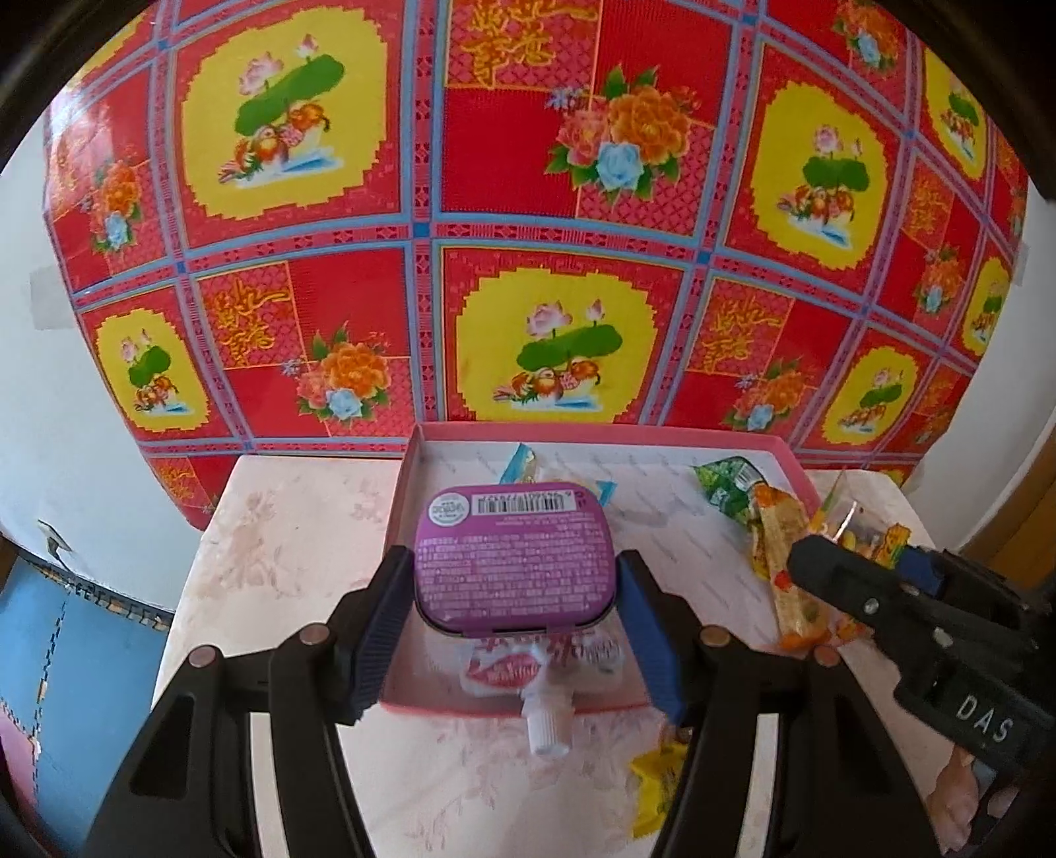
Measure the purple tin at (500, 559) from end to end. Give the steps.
Physical size ≈ 5.6 cm
Opposite edges: (415, 564), (613, 554)
Size in the image = √((613 - 415)² + (564 - 554)²) = 198 px
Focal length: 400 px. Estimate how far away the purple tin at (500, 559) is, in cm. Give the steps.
Depth = focal length · physical size / size in the image = 400 · 5.6 / 198 = 11.3 cm
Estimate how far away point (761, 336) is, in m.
0.22
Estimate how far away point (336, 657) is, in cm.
6.9
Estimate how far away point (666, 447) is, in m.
0.28
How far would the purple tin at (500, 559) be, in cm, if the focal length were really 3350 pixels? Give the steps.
Depth = focal length · physical size / size in the image = 3350 · 5.6 / 198 = 94.7 cm
